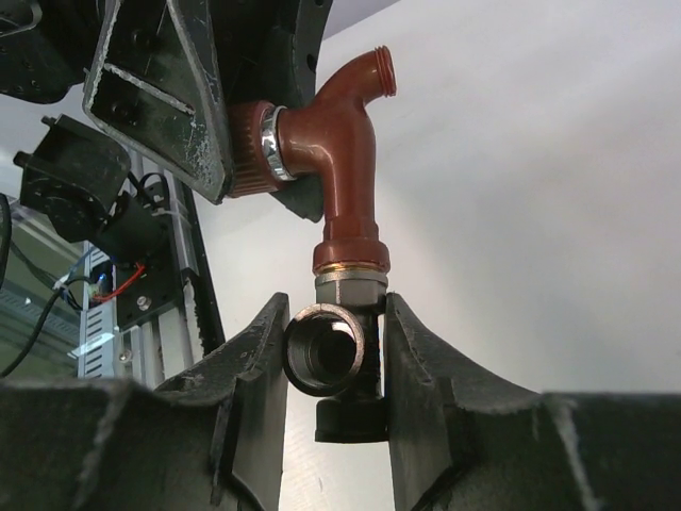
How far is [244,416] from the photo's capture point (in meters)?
0.07

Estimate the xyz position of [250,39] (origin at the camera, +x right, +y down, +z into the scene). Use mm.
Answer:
(-46, -107, 205)

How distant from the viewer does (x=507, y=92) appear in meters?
0.44

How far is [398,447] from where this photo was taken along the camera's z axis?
0.360 ft

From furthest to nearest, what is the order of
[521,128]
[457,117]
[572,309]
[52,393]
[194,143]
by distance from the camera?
1. [457,117]
2. [521,128]
3. [572,309]
4. [194,143]
5. [52,393]

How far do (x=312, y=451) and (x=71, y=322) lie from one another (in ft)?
1.12

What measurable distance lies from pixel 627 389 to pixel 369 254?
0.727 ft

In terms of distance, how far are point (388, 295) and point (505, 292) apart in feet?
0.68

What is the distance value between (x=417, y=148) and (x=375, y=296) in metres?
0.33

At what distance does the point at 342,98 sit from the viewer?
0.522 ft

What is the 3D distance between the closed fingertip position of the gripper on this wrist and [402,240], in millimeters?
233

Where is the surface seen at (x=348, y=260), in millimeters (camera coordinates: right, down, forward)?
(2, 2, 139)

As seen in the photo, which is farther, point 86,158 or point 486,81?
point 486,81

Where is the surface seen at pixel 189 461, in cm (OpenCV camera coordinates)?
(-2.0, 2.7, 5.3)

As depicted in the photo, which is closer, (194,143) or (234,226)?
(194,143)

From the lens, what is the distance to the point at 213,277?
1.374 feet

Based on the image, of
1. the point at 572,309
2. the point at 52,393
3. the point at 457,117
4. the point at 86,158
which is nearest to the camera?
the point at 52,393

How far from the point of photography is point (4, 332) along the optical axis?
752mm

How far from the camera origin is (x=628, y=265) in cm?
30.0

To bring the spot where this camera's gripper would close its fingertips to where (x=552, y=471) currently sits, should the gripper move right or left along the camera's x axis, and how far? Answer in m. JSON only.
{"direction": "right", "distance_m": 0.021}

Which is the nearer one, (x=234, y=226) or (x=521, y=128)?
(x=521, y=128)

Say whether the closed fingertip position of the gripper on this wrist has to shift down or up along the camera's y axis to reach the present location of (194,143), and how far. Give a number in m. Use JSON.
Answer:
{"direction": "up", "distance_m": 0.058}

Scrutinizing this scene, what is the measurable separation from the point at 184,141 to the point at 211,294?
0.912 feet

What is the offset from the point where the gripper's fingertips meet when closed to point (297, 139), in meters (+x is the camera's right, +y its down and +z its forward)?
(-0.016, -0.060, 0.007)

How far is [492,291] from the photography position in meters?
0.32

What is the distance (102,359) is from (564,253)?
16.66 inches

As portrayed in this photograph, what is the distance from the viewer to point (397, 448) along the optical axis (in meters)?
0.11
